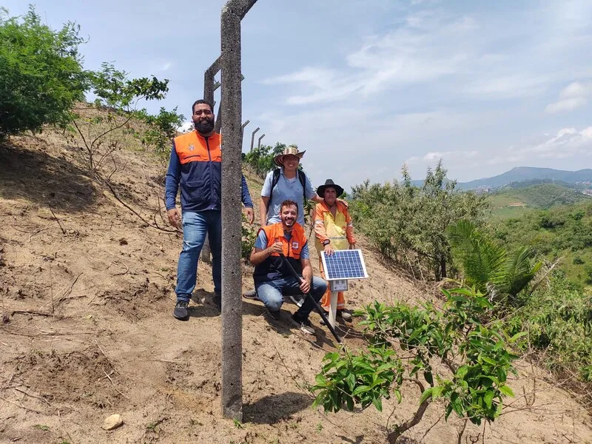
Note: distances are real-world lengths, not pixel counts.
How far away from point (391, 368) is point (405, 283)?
781cm

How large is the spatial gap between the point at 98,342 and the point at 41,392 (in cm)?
59

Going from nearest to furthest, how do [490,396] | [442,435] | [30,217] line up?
[490,396] < [442,435] < [30,217]

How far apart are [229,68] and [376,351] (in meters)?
1.95

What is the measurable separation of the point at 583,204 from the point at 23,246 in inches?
2758

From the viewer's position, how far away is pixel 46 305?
338 cm

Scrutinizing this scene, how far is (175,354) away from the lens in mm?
3289

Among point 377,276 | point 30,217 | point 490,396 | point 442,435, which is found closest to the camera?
point 490,396

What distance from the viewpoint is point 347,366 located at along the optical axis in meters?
2.39

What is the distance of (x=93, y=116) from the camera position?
11.1 metres

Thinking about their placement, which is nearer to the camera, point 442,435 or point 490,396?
point 490,396

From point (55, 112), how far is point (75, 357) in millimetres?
3652

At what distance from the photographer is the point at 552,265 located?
25.2 ft

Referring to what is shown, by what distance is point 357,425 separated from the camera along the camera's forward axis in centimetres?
329

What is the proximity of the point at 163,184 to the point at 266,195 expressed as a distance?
13.2 feet

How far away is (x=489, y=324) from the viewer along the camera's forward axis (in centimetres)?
288

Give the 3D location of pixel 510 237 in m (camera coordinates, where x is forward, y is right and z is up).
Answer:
(14.56, 7.66, -0.57)

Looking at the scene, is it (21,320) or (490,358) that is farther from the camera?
(21,320)

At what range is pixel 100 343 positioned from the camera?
3.12m

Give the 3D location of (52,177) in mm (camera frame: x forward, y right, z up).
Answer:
(5680, -3380, 622)

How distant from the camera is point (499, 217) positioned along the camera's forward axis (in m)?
11.3

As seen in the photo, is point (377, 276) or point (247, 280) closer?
point (247, 280)

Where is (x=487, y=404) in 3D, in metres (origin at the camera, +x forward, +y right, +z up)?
(2.10, 0.98, -0.94)
